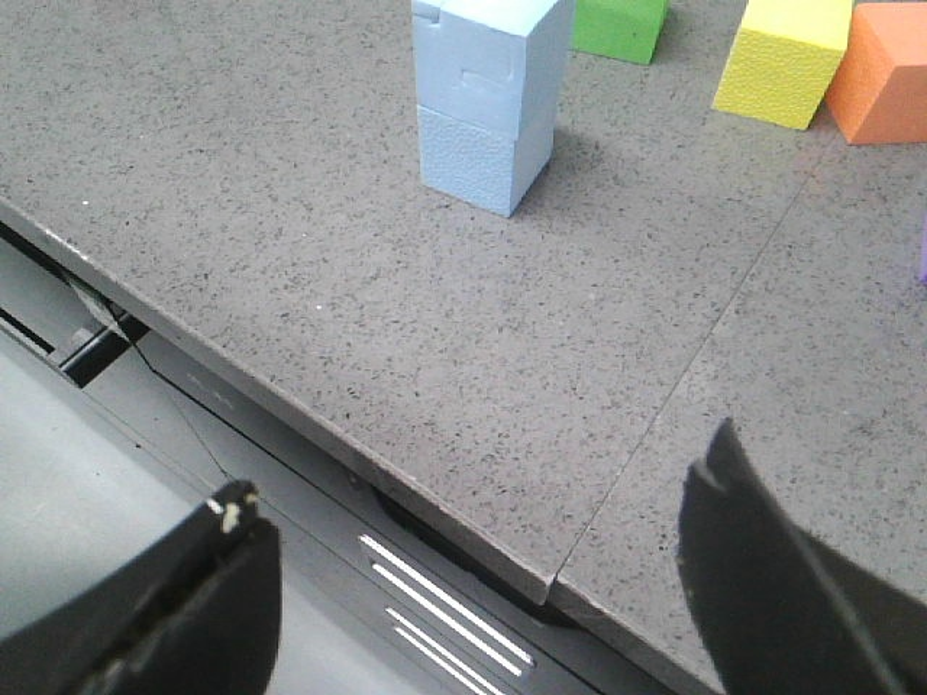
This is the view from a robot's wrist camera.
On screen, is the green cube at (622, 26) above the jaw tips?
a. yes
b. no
a
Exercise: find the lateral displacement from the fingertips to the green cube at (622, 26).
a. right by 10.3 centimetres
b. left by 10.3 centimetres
a
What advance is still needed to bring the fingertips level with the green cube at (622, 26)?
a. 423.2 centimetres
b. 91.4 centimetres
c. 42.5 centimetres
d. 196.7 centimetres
c
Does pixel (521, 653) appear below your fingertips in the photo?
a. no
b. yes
b
